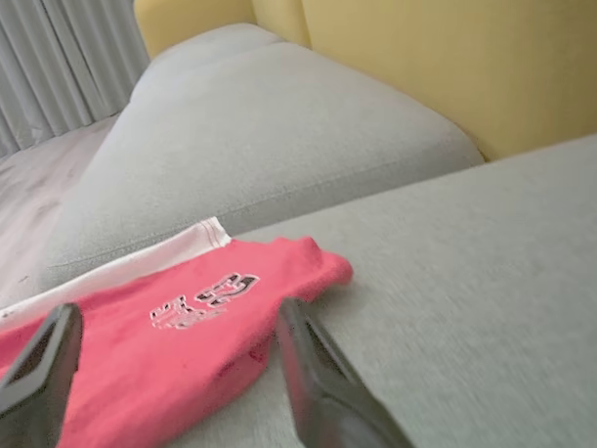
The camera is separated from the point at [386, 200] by 38.8 cm.
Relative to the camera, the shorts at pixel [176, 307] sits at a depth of 27.7 cm.
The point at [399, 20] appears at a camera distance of 79.3 cm.
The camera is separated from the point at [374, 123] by 63.5 cm.
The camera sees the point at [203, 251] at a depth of 35.7 cm.
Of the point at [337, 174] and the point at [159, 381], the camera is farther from the point at [337, 174].
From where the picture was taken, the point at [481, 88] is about 61.1 cm away.
